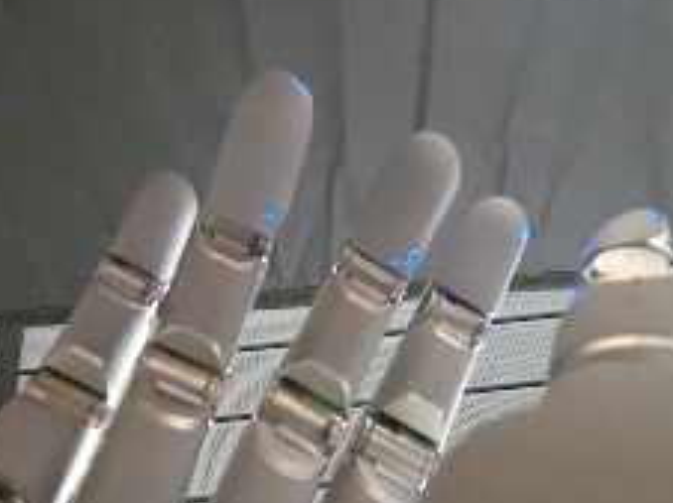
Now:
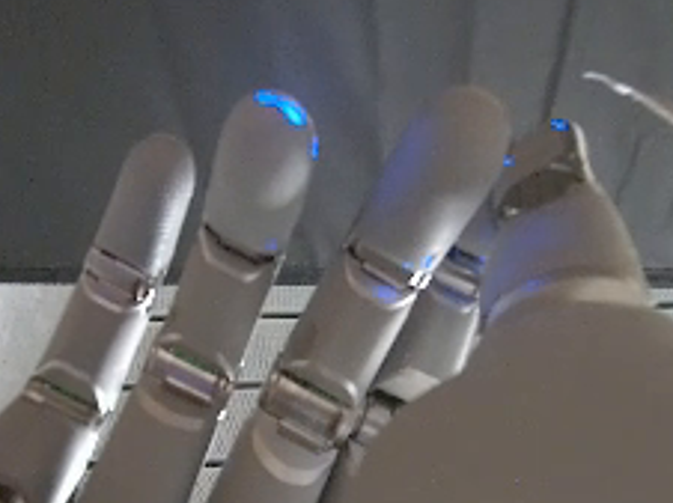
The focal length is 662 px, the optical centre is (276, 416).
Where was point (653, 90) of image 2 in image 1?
[512, 116]
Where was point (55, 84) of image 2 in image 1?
out of view
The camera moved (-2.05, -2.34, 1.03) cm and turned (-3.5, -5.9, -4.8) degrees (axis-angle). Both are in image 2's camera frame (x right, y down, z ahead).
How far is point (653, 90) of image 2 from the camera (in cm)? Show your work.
In image 1: (512, 116)
Lens distortion: small, but non-square pixels can throw off triangulation
Depth ~ 62.9 cm
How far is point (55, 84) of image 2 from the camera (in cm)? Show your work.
In image 1: out of view, so can't triangulate
Depth ~ 67.1 cm
